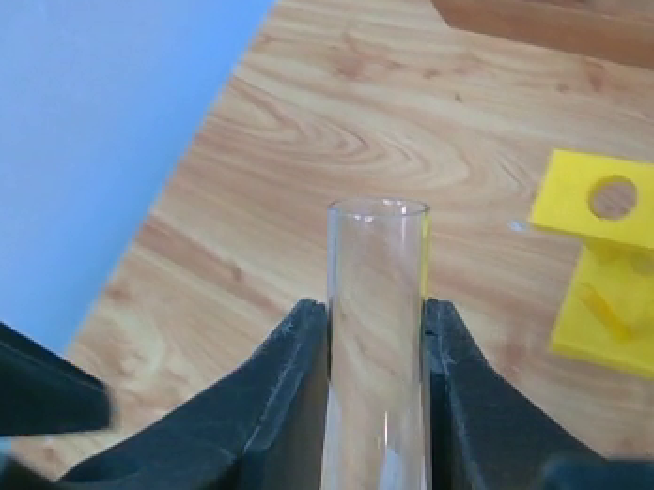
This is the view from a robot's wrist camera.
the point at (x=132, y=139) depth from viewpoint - 26.0 in
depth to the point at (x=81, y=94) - 24.3 in
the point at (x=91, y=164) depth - 25.2 in
